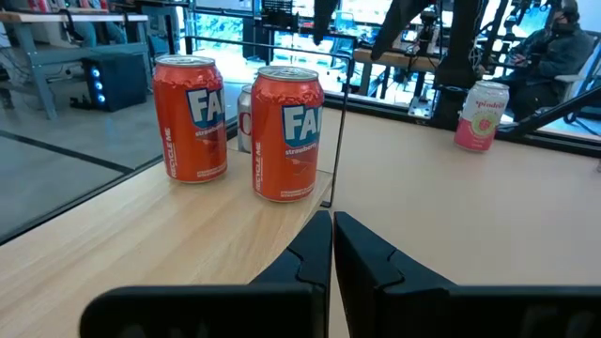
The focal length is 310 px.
Seen from the camera, the silver cola can @ 242,107 lies at a depth of 39 cm.
Measured against the claw, the silver cola can @ 242,107 lies left.
The TCP reaches the red can @ 189,81 after a tool-frame translation of 11 cm left, 4 cm up and 19 cm forward.
